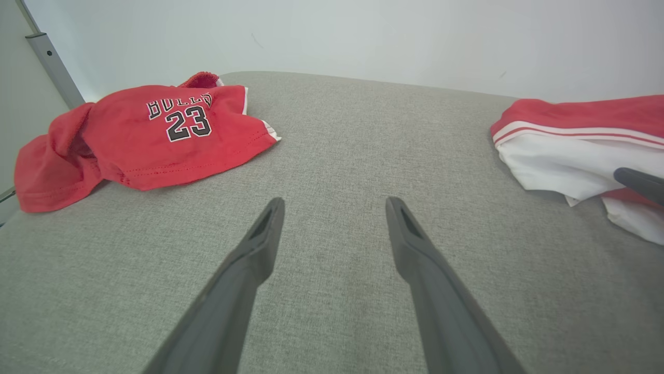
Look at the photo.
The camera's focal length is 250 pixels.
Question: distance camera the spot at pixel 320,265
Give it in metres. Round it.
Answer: 0.18 metres.

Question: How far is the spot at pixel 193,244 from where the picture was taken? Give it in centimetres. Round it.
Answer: 18 centimetres.

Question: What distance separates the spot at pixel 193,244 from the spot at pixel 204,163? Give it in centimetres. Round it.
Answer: 8 centimetres.

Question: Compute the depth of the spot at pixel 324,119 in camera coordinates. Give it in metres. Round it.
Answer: 0.30 metres.

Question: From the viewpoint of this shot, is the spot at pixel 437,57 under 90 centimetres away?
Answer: Yes.

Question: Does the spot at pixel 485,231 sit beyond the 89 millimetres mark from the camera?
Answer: Yes.

